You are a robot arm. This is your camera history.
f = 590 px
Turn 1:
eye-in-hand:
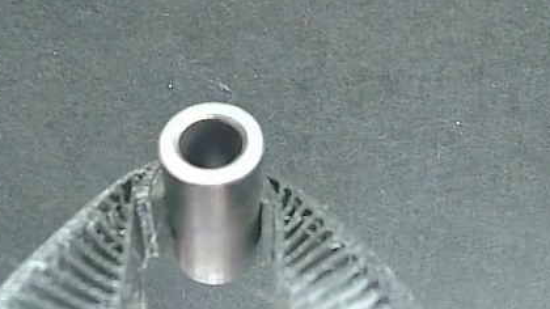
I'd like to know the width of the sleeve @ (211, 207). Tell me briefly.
Close to 1.9cm.

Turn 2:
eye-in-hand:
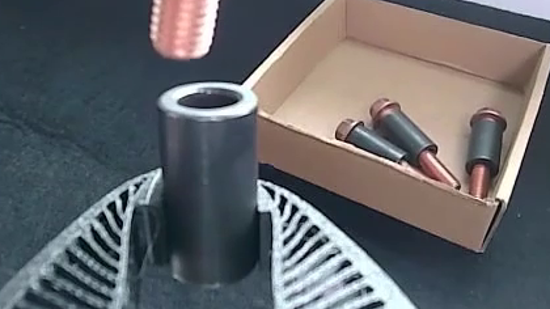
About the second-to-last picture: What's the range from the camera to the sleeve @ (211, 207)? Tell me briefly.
I'd say 11.0cm.

